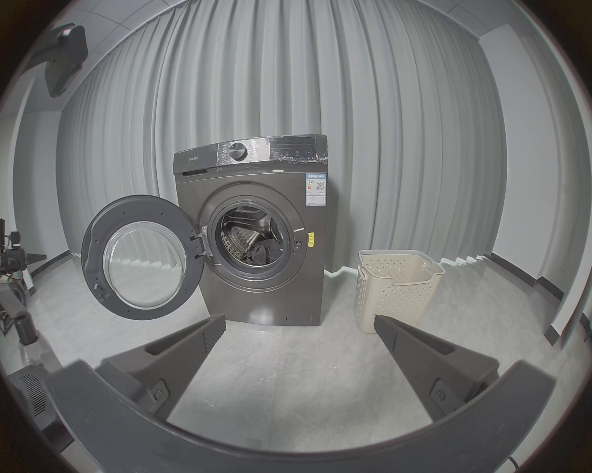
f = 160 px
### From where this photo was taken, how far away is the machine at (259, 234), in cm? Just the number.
90.0

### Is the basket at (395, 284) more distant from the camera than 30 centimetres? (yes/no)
yes

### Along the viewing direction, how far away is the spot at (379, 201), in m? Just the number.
1.074

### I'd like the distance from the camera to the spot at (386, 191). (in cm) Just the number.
103.7

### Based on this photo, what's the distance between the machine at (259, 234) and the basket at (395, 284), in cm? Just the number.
71.9

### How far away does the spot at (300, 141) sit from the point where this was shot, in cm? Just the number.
47.2

